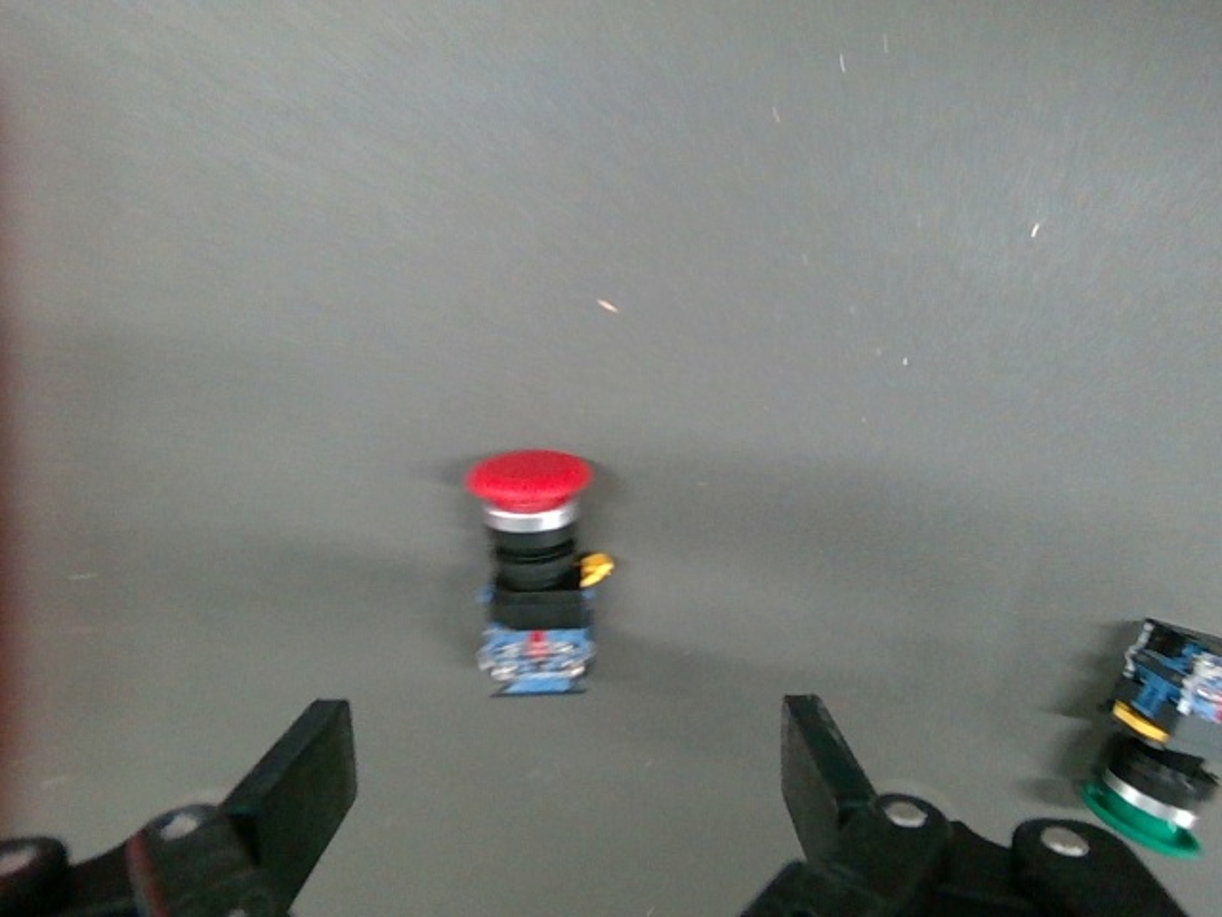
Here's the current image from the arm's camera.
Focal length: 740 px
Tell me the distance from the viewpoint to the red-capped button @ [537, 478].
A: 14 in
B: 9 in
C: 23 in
B
